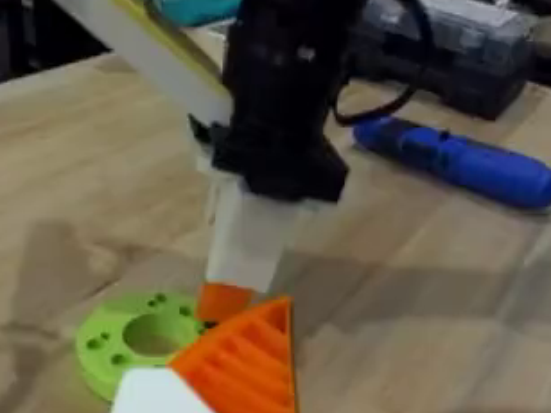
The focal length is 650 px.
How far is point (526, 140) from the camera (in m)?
0.755
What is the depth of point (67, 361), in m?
0.383
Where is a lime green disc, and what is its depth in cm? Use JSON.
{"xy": [140, 327], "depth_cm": 39.6}
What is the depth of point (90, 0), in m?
0.269
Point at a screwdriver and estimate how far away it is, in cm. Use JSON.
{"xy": [480, 167], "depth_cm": 60.7}
